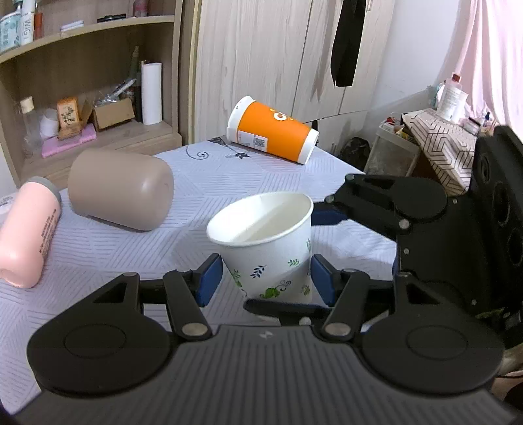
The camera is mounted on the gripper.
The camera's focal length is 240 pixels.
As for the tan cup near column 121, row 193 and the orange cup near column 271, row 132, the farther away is the orange cup.
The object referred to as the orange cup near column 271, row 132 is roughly 13.9 centimetres long.
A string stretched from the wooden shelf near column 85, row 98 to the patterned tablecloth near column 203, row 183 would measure 65.4 centimetres.
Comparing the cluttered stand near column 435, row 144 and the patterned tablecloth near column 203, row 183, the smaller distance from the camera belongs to the patterned tablecloth.
